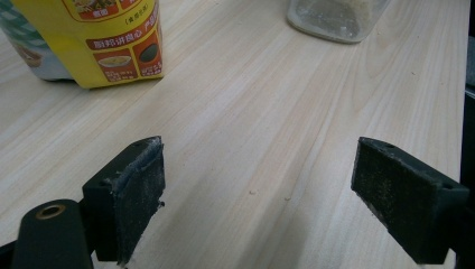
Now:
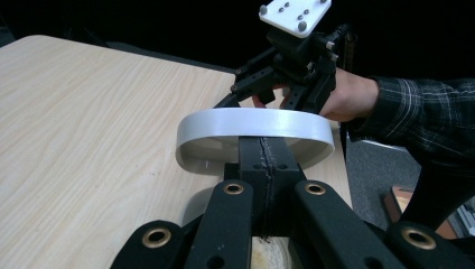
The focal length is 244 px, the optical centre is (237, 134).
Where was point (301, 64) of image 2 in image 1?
out of view
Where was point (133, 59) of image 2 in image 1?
out of view
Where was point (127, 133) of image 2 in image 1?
out of view
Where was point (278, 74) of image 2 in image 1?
out of view
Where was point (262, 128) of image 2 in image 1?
out of view
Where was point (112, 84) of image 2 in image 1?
out of view
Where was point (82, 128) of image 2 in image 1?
out of view
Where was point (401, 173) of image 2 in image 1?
out of view
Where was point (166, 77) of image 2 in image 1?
out of view
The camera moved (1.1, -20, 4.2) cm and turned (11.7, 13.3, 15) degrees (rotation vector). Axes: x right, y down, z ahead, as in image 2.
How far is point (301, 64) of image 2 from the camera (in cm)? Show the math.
Same point in image 1: out of view, so can't triangulate
Depth ≈ 22.1 cm
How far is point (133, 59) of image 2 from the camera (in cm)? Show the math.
Same point in image 1: out of view, so can't triangulate
Depth ≈ 45.2 cm
